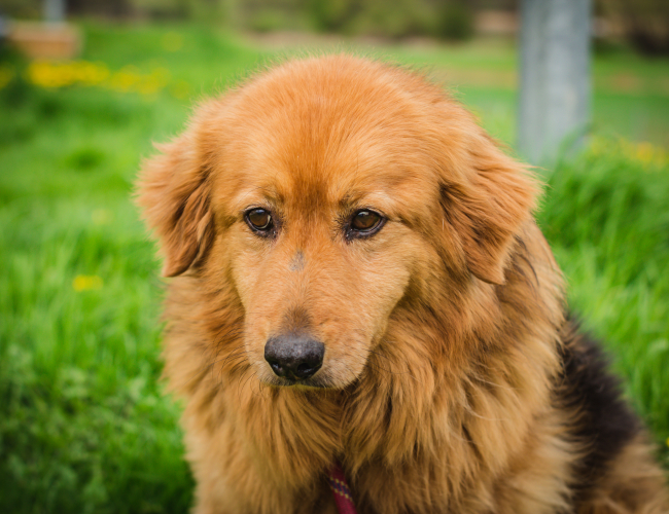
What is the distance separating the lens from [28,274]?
3791 mm

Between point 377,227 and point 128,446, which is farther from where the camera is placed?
point 128,446

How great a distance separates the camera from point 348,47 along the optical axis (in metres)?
2.48

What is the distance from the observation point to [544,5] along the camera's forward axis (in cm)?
419

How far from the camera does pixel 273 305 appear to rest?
178 centimetres

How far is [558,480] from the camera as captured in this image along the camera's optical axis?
2168 millimetres

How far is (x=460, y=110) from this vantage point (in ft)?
7.23

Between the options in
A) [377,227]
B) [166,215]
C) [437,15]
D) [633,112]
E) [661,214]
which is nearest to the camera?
[377,227]

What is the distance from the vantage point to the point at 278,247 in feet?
6.37

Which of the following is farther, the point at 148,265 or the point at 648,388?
the point at 148,265

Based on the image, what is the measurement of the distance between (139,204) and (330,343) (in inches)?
47.4

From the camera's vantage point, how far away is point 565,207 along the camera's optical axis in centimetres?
394

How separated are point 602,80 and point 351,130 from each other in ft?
36.9

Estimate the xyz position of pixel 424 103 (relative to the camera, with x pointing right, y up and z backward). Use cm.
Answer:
(34, 58, -212)

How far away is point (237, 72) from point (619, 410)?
7.52 ft

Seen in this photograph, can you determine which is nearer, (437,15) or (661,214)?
(661,214)

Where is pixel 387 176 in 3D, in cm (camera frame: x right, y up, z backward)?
(18, 28, -194)

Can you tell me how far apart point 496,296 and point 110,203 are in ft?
14.3

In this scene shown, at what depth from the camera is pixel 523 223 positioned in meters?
2.14

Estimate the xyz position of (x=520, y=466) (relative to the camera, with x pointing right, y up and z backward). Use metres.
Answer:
(0.70, -0.79, -2.13)

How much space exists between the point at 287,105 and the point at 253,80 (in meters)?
0.43

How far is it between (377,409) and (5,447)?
205 centimetres

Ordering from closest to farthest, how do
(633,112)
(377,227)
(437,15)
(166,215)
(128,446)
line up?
(377,227) → (166,215) → (128,446) → (633,112) → (437,15)
